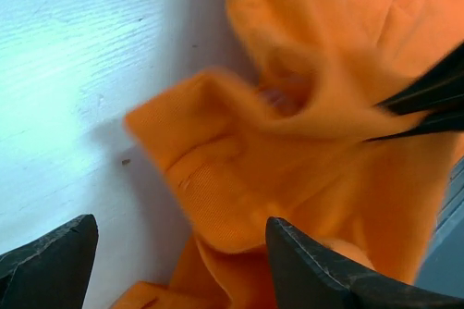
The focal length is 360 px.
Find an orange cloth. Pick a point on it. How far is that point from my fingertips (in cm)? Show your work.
Where the fingertips would meet: at (179, 225), depth: about 14.9 cm
Orange cloth: at (246, 154), depth: about 22.1 cm
Forward = object depth - fingertip depth = 22.1 - 14.9 = 7.2 cm
Right of the fingertips: about 3.8 cm
Down from the fingertips: about -3.5 cm
Straight-line distance = sqrt(forward^2 + right^2 + down^2) = sqrt(7.2^2 + 3.8^2 + (-3.5)^2) = 8.9 cm
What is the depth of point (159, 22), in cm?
26.5
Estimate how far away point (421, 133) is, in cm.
17.4
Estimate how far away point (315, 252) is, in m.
0.102
